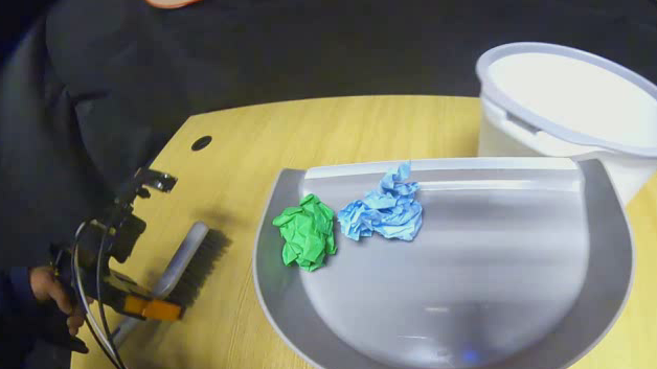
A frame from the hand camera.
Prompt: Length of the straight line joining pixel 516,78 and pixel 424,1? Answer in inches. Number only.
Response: 10.0

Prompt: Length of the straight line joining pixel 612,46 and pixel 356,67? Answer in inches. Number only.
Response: 18.3

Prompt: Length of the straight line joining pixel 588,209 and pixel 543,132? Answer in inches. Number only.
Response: 4.0

